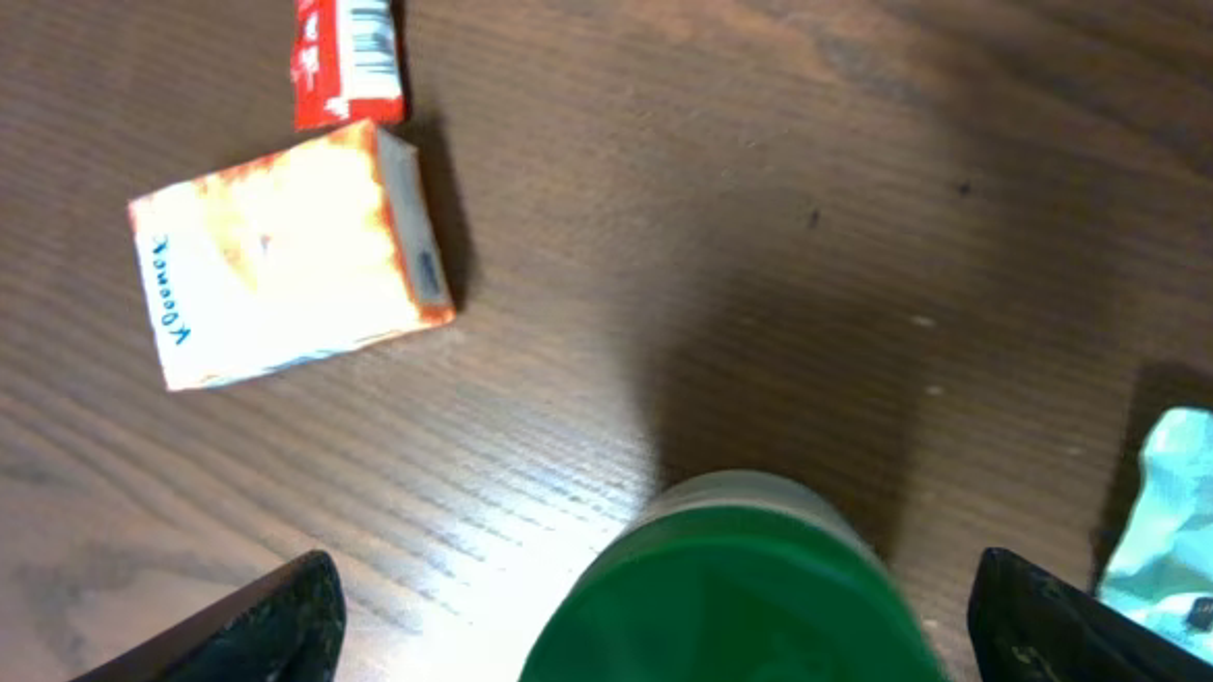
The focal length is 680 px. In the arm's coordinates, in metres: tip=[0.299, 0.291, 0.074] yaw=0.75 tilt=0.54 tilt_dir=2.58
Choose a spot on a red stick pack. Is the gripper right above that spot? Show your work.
Red stick pack: at (345, 52)
Where the gripper would land: (647, 616)
Gap right in the picture ≈ -0.099 m
Gap up in the picture ≈ 0.132 m
Picture right, in the arm's axes = (cos(yaw), sin(yaw)) = (cos(0.75), sin(0.75)) = (0.732, 0.682)
Picture up, in the arm's axes = (-sin(yaw), cos(yaw)) = (-0.682, 0.732)
Move = gap right · picture right + gap up · picture up = -0.099 · (0.732, 0.682) + 0.132 · (-0.682, 0.732) = (-0.162, 0.029) m
Target = tip + move = (0.299, 0.291) + (-0.162, 0.029) = (0.137, 0.320) m
Length of the move = √((-0.162)² + 0.029²) = 0.165 m
Lined up (within 0.02 m)? 0.165 ≥ 0.02, so no
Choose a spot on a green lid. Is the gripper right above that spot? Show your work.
Green lid: at (730, 639)
Where the gripper would land: (647, 616)
Gap right in the picture ≈ 0.012 m
Gap up in the picture ≈ -0.002 m
Picture right, in the arm's axes = (cos(yaw), sin(yaw)) = (cos(0.75), sin(0.75)) = (0.732, 0.682)
Picture up, in the arm's axes = (-sin(yaw), cos(yaw)) = (-0.682, 0.732)
Move = gap right · picture right + gap up · picture up = 0.012 · (0.732, 0.682) + (-0.002) · (-0.682, 0.732) = (0.010, 0.007) m
Target = tip + move = (0.299, 0.291) + (0.010, 0.007) = (0.309, 0.298) m
Length of the move = √(0.010² + 0.007²) = 0.012 m
Lined up (within 0.02 m)? 0.012 < 0.02, so yes
